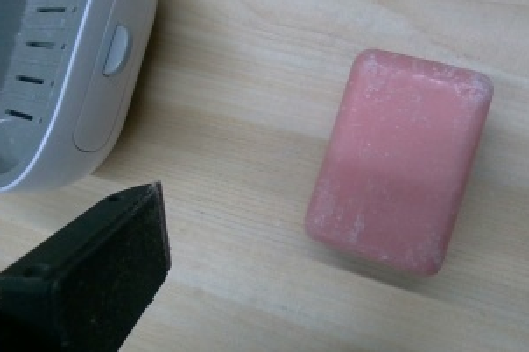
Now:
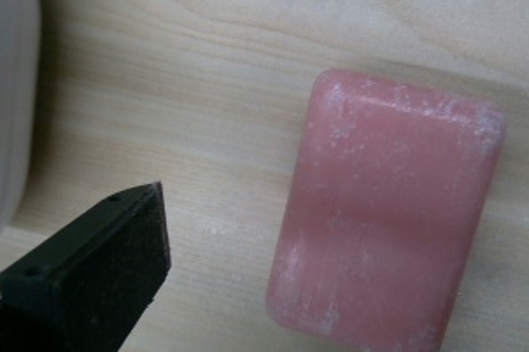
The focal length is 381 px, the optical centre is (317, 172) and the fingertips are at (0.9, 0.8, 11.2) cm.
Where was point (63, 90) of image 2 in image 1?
[157, 71]
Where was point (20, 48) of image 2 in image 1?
[145, 26]
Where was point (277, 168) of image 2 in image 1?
[317, 134]
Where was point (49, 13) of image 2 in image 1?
[156, 16]
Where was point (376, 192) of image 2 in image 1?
[397, 130]
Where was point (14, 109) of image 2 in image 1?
[134, 67]
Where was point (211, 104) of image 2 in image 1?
[269, 84]
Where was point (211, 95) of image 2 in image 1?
[270, 77]
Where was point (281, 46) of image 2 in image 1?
[326, 44]
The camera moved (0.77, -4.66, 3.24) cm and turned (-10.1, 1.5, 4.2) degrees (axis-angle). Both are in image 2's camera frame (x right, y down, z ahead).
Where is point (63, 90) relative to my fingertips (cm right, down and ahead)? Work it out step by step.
Match in image 1: (157, 71)
Lens distortion: small
With the camera's turn undone = (157, 71) rotated by (10.1, -1.5, -4.2) degrees = (124, 7)
Parallax in y = 7 - 90 = -83 px
Pixels from centre = 7 - 172 = -165 px
Depth = (focal length × move down - pixels from centre × move ahead) / parallax = (381 × (-4.66) - (-165) × 3.24) / (-83) = (-1775.46 - (-534.6)) / (-83) = -1240.86 / (-83) = 15.0 cm
Right of the camera = (x - centre x) × depth / focal length = (63 - 317) × 15.0 / 381 = -10.0 cm
Down from the camera = (y - centre y) × depth / focal length = (90 - 172) × 15.0 / 381 = -3.2 cm
Offset = (right, down, depth) - fingertips = (-10.0, -3.2, 15.0) - (0.9, 0.8, 11.2) = (-10.9, -4.0, 3.8) cm
Between the fingers? no
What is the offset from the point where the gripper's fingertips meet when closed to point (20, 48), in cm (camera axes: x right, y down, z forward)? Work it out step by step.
Match in image 1: (145, 26)
Lens distortion: small
With the camera's turn undone = (145, 26) rotated by (10.1, -1.5, -4.2) degrees = (103, -45)
Parallax in y = -45 - 48 = -93 px
Pixels from centre = -45 - 172 = -217 px
Depth = (focal length × move down - pixels from centre × move ahead) / parallax = (381 × (-4.66) - (-217) × 3.24) / (-93) = (-1775.46 - (-703.08)) / (-93) = -1072.38 / (-93) = 11.5 cm
Right of the camera = (x - centre x) × depth / focal length = (20 - 317) × 11.5 / 381 = -9.0 cm
Down from the camera = (y - centre y) × depth / focal length = (48 - 172) × 11.5 / 381 = -3.7 cm
Offset = (right, down, depth) - fingertips = (-9.0, -3.7, 11.5) - (0.9, 0.8, 11.2) = (-9.9, -4.5, 0.3) cm
Between the fingers? no
